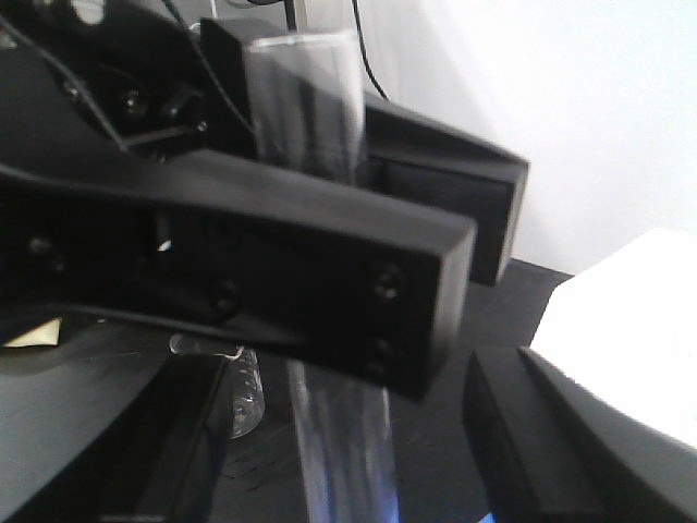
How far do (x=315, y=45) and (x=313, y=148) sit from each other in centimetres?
1.9

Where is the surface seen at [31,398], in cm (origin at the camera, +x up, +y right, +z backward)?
(-15.7, -32.5, -56.4)

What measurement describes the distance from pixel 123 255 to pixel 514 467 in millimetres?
68

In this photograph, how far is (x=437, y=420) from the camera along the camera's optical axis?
0.529m

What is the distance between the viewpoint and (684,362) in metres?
0.530

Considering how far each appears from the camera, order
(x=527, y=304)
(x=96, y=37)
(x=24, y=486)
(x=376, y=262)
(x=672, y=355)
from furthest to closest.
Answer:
(x=527, y=304), (x=672, y=355), (x=24, y=486), (x=96, y=37), (x=376, y=262)

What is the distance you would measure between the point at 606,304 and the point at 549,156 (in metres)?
0.285

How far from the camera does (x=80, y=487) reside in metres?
0.074

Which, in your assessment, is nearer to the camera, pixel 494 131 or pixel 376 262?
pixel 376 262

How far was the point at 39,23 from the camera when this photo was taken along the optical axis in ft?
0.447

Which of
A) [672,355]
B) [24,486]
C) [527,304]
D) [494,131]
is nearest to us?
[24,486]

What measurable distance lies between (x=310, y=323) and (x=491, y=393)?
37 mm

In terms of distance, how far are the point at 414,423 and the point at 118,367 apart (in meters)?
0.332

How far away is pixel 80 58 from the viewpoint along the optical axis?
0.144m

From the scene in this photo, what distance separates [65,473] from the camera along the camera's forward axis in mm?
77

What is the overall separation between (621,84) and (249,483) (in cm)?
58.7

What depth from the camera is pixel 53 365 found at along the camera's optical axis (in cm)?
69.9

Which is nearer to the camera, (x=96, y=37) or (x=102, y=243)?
(x=102, y=243)

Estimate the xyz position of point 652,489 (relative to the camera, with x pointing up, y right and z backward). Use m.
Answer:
(-0.029, 0.036, -0.064)

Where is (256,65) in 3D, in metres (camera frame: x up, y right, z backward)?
(0.032, -0.016, -0.096)

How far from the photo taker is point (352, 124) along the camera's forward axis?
0.104m

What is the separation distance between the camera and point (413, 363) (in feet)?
0.258
